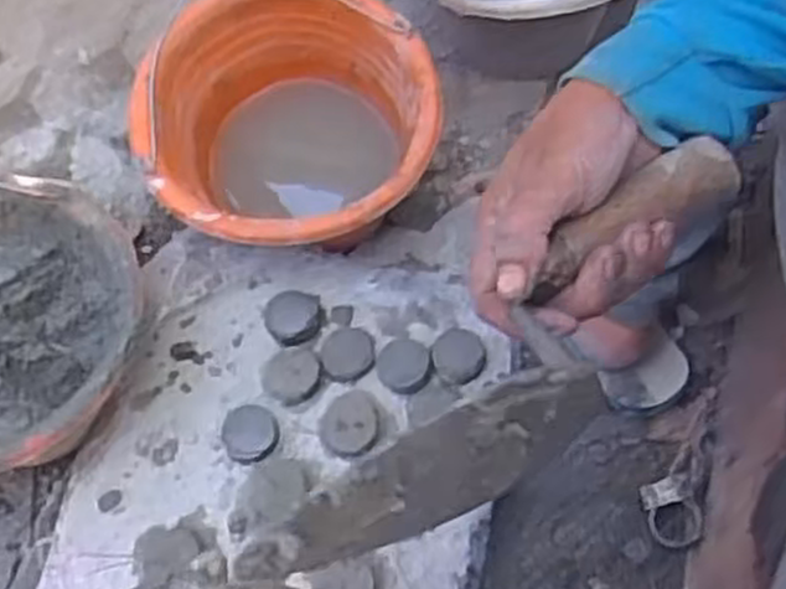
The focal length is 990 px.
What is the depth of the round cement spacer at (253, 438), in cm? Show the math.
Edges: (247, 404), (247, 464)
Real span ~ 4.7 cm
Span in the image = 464 - 404 = 60 px
Depth = focal length * real span / span in the image = 990 * 4.7 / 60 = 77.5 cm
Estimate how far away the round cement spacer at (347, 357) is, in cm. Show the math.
Edges: (319, 354), (375, 354)
Real span ~ 4.7 cm
Span in the image = 375 - 319 = 56 px
Depth = focal length * real span / span in the image = 990 * 4.7 / 56 = 83.1 cm
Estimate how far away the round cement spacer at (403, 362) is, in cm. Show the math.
Edges: (403, 338), (403, 394)
Real span ~ 4.6 cm
Span in the image = 394 - 338 = 56 px
Depth = focal length * real span / span in the image = 990 * 4.6 / 56 = 81.3 cm
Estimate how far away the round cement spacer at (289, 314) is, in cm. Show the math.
Edges: (263, 318), (322, 318)
Real span ~ 4.9 cm
Span in the image = 322 - 263 = 59 px
Depth = focal length * real span / span in the image = 990 * 4.9 / 59 = 82.2 cm
